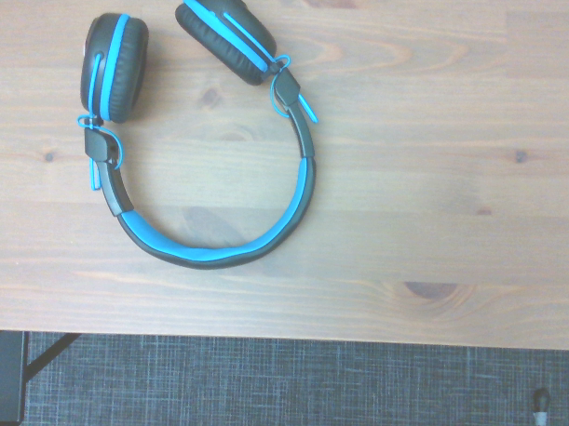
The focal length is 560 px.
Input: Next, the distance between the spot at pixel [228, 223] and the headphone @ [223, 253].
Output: 3.1 centimeters
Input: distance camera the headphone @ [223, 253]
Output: 34.8 centimeters
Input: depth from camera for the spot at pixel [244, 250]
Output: 34.8 centimeters
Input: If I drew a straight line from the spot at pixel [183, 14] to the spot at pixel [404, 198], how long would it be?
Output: 17.7 centimeters
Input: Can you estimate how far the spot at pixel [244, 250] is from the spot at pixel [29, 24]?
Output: 21.4 centimeters
